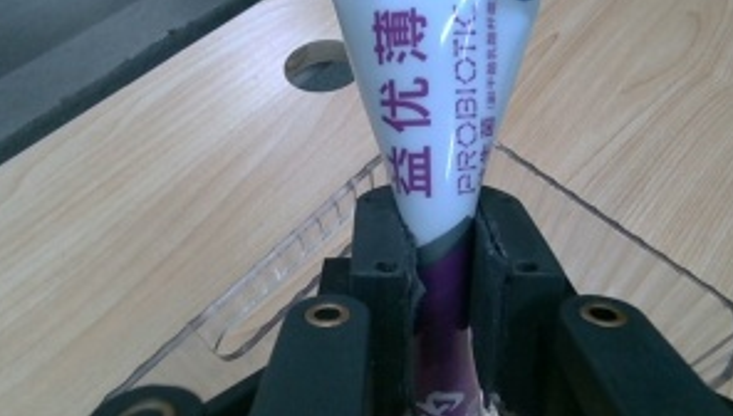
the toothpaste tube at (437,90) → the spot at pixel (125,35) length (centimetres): 148.2
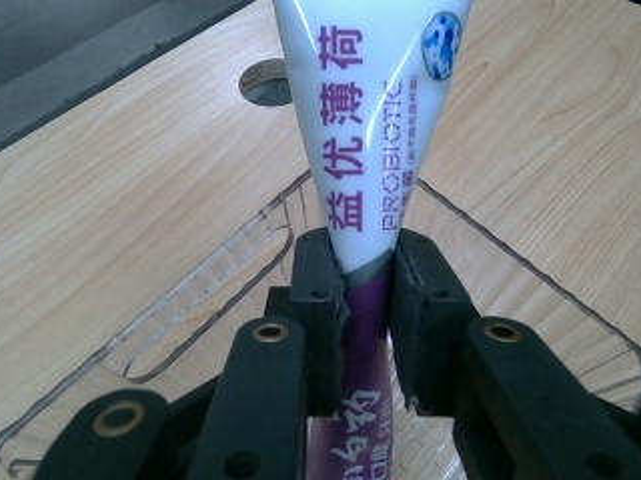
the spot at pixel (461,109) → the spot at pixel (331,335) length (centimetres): 24.3
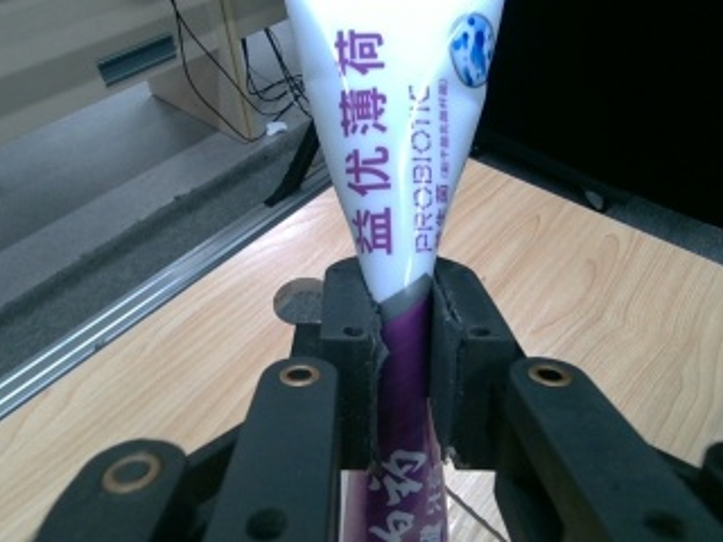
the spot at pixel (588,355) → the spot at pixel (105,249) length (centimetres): 127.4
